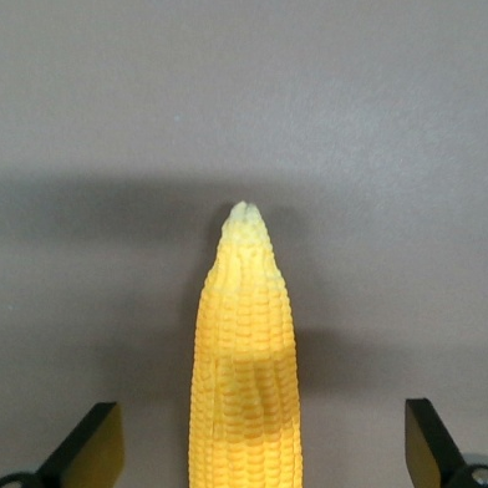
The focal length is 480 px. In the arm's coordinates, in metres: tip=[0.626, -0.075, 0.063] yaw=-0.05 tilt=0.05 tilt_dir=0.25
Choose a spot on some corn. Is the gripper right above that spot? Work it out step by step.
Corn: at (245, 355)
Where the gripper would land: (265, 375)
Gap right in the picture ≈ -0.007 m
Gap up in the picture ≈ 0.009 m
Picture right, in the arm's axes = (cos(yaw), sin(yaw)) = (cos(-0.05), sin(-0.05)) = (0.999, -0.050)
Picture up, in the arm's axes = (-sin(yaw), cos(yaw)) = (0.050, 0.999)
Move = gap right × picture right + gap up × picture up = -0.007 × (0.999, -0.050) + 0.009 × (0.050, 0.999) = (-0.007, 0.009) m
Target = tip + move = (0.626, -0.075) + (-0.007, 0.009) = (0.619, -0.066) m
Length of the move = √((-0.007)² + 0.009²) = 0.011 m
Lined up (within 0.02 m)? 0.011 < 0.02, so yes
